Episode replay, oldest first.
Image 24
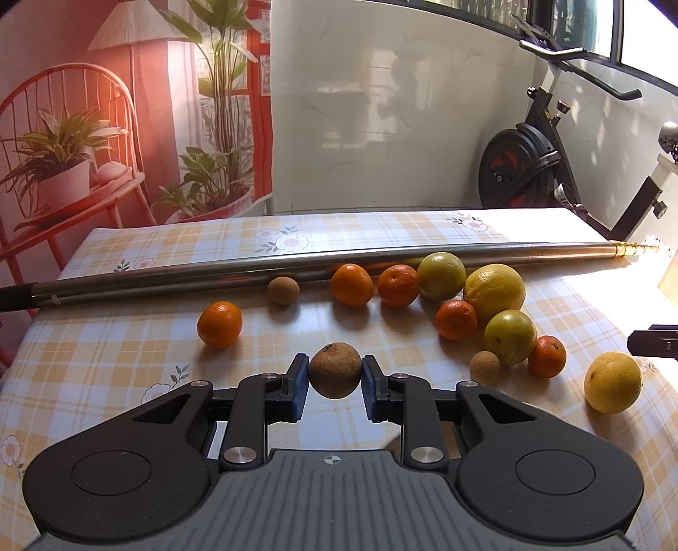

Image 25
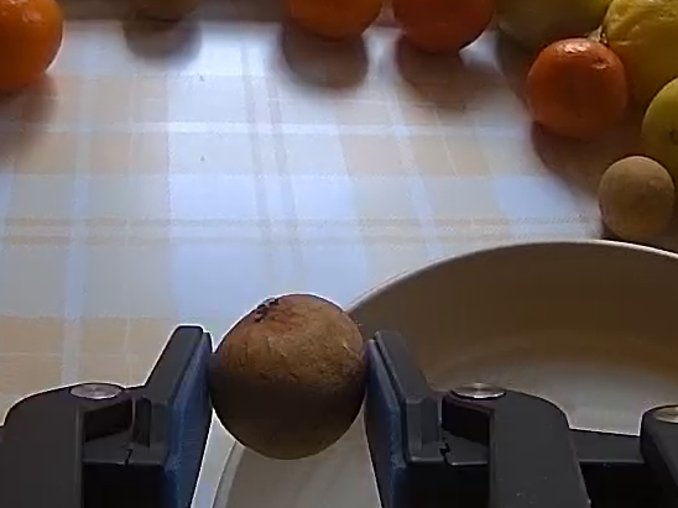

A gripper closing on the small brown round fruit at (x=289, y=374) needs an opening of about 2.6 centimeters.
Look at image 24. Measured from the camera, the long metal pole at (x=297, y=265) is 29.9 centimeters away.
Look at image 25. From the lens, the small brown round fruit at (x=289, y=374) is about 13.7 centimeters away.
